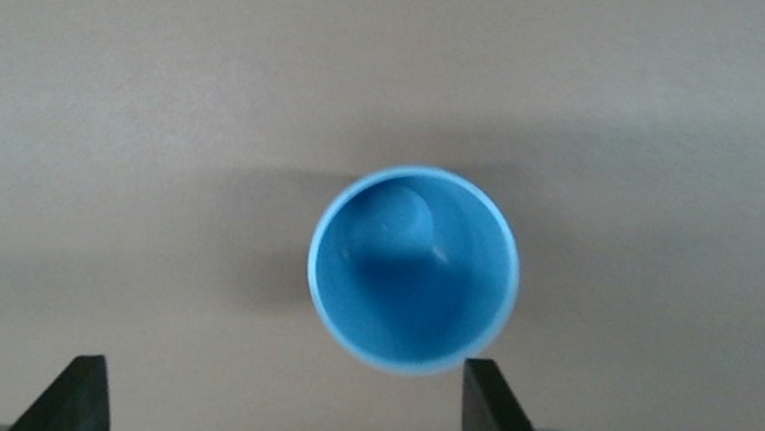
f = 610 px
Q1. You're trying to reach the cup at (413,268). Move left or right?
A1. right

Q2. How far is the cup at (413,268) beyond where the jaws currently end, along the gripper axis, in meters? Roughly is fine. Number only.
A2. 0.18

